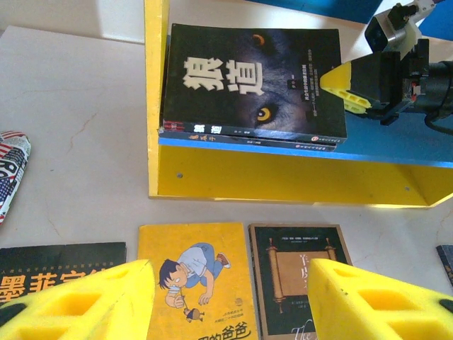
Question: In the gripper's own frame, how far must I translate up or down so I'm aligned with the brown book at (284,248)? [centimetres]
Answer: down by 20.2cm

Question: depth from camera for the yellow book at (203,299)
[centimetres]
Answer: approximately 33.8cm

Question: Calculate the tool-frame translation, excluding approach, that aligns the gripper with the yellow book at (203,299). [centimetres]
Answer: left by 3.1cm; down by 21.7cm

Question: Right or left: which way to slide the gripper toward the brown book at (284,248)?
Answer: right

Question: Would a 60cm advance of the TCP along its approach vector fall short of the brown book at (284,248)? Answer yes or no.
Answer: no

